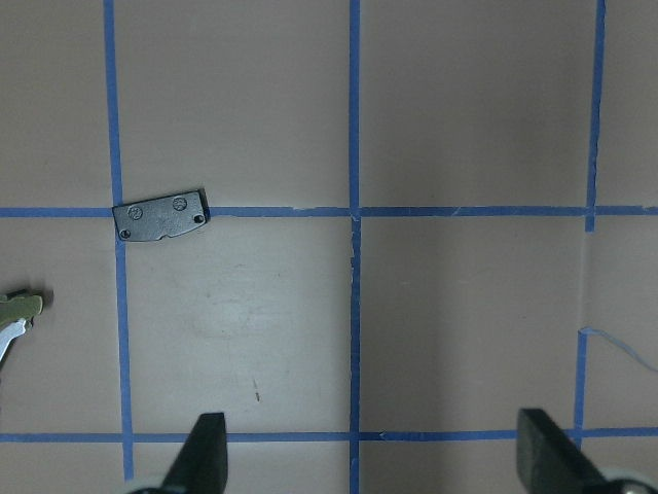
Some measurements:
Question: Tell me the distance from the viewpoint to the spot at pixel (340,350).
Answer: It's roughly 50.0 cm from the lens.

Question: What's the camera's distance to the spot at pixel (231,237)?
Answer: Maybe 48.7 cm.

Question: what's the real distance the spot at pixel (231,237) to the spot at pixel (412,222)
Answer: ~18.5 cm

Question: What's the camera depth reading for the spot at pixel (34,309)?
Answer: It's 47.2 cm away.

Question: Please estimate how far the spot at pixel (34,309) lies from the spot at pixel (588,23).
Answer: About 61.8 cm, straight-line.

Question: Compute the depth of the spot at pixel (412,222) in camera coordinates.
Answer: Somewhere near 48.7 cm.

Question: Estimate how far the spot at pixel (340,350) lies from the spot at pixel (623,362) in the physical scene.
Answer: 30.1 cm or so.

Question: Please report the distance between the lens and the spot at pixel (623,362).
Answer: 50.6 cm or so.

